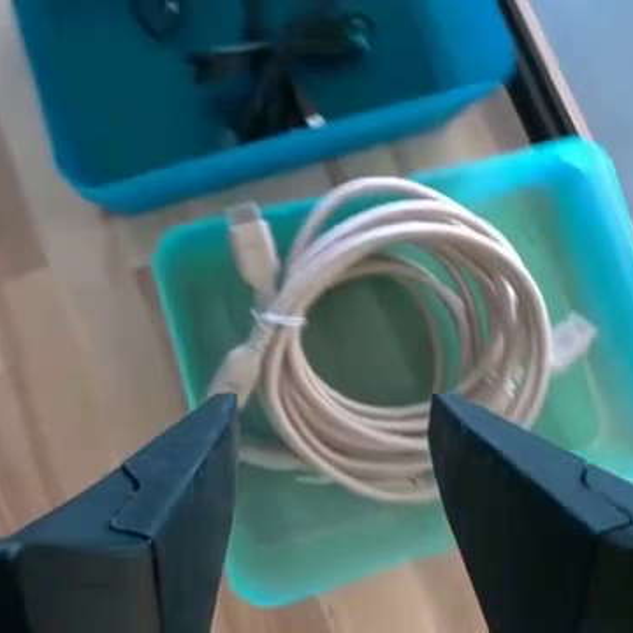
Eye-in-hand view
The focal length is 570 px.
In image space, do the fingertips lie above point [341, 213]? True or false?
false
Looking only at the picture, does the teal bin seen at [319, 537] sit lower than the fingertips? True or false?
true
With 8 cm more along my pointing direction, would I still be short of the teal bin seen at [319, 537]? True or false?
true
